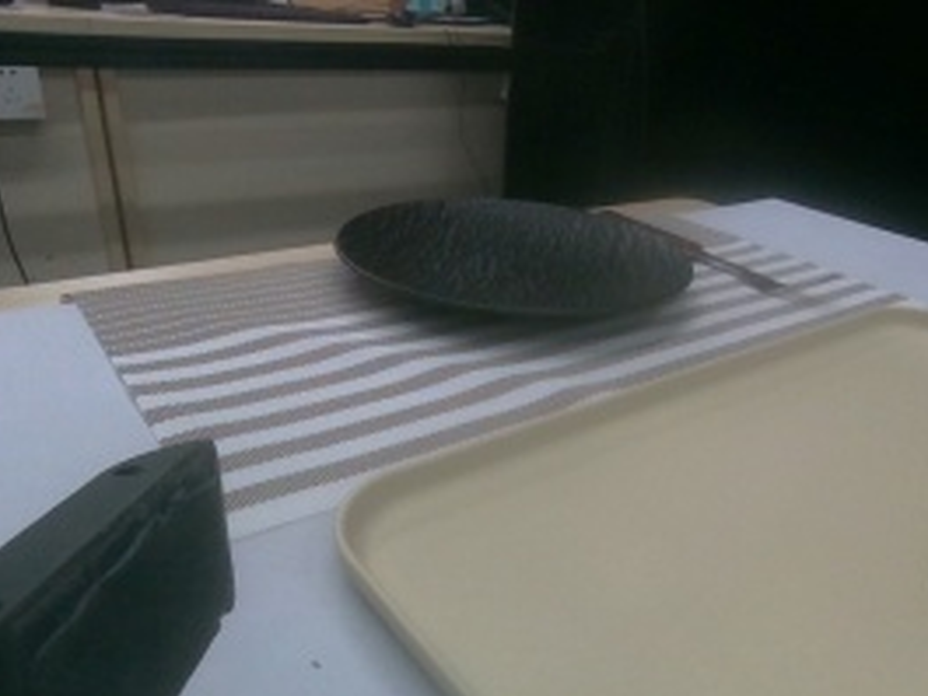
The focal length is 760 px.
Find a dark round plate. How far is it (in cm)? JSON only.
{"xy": [520, 257], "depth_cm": 47.9}
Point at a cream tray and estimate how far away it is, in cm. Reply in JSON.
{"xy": [467, 477], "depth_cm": 27.0}
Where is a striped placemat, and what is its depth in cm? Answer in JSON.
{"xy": [274, 372], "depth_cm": 33.8}
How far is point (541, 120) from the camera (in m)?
1.631
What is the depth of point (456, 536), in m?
0.244
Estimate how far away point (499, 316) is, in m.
0.410
